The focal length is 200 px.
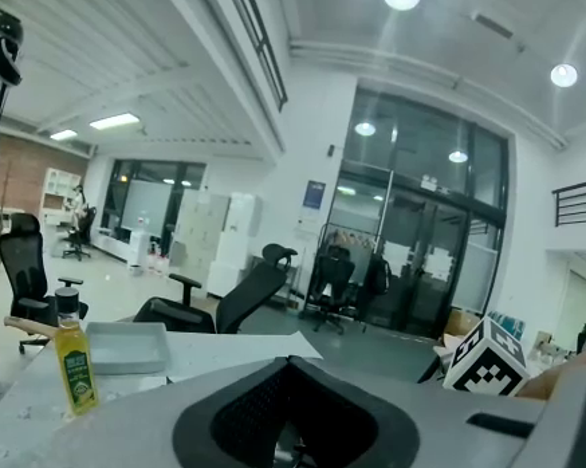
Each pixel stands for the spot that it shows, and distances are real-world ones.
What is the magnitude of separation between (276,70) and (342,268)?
10.470 feet

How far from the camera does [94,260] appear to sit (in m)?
3.173

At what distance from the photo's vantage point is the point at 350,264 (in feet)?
8.325

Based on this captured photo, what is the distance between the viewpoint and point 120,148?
3931 millimetres

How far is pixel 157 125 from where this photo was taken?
3.078 meters

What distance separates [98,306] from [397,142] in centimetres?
532.4

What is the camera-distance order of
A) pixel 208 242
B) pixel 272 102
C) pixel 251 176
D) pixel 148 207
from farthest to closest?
pixel 148 207 > pixel 251 176 > pixel 208 242 > pixel 272 102

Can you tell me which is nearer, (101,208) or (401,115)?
(401,115)

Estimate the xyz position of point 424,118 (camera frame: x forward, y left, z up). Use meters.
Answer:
(3.460, -2.600, 2.348)

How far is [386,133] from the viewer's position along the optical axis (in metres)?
3.517

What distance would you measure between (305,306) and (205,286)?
1630 millimetres

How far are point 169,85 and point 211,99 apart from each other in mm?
634

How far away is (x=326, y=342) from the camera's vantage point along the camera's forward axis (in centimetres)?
225.5

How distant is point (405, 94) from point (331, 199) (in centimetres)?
274.9

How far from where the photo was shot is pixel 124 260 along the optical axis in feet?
12.242

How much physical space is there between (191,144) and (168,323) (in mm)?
3969

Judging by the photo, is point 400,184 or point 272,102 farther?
point 400,184

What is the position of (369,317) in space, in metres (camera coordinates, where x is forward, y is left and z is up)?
(3.211, -1.333, -1.409)

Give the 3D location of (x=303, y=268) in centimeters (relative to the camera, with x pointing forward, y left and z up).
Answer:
(321.7, -17.6, -55.8)

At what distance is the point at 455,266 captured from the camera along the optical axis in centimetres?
314.2

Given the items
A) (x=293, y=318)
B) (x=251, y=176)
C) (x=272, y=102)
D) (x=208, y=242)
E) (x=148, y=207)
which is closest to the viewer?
(x=272, y=102)

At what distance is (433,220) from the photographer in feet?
10.744

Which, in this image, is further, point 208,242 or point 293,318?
point 208,242
